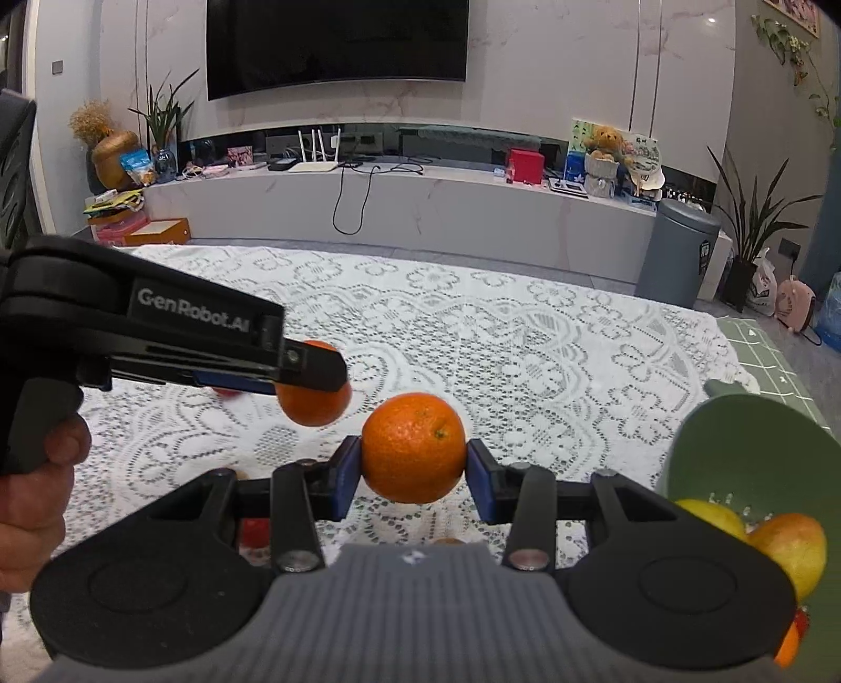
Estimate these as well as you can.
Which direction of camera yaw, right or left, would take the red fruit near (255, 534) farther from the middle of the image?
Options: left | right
right
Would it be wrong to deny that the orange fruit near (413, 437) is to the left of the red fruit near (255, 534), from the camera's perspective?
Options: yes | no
no
